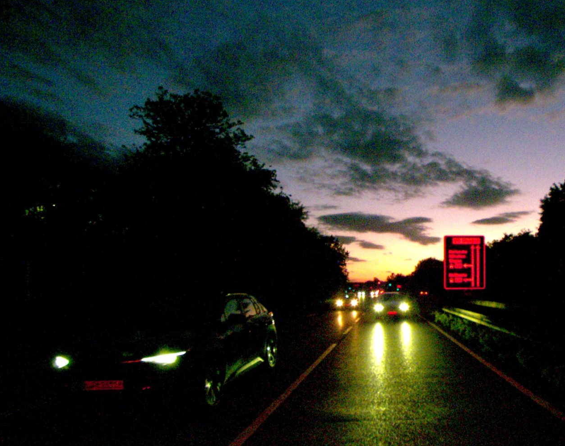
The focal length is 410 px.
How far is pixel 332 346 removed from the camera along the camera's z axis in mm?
12107

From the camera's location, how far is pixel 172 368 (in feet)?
16.8

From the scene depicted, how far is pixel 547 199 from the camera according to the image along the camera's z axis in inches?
1374

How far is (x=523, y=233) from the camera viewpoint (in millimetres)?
49501

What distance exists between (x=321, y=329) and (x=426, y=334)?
17.1 ft

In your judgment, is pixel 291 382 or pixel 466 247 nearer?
pixel 291 382

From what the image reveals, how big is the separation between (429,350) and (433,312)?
11.9 meters

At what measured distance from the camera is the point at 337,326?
18.8m

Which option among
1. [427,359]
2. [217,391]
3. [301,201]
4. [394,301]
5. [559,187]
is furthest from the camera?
[301,201]

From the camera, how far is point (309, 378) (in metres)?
7.77

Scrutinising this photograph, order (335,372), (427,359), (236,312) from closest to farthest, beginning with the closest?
(236,312)
(335,372)
(427,359)

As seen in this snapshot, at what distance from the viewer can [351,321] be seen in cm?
2169

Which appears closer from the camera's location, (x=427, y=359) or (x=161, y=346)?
(x=161, y=346)

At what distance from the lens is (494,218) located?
2254 cm

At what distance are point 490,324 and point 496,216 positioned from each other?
1466 cm

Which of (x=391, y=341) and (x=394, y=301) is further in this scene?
(x=394, y=301)

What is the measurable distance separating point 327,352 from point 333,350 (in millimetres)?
370

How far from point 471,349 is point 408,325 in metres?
7.69

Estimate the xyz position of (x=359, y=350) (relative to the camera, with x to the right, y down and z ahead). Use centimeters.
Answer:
(213, 353, 1105)

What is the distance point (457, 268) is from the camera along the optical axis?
23.2 m

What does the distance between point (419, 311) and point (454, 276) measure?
19.1 feet

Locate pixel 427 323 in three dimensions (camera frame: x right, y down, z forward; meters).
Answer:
(6.81, 4.63, 18.23)

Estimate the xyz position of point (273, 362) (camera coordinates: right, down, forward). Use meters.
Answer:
(-0.19, 2.89, 8.52)
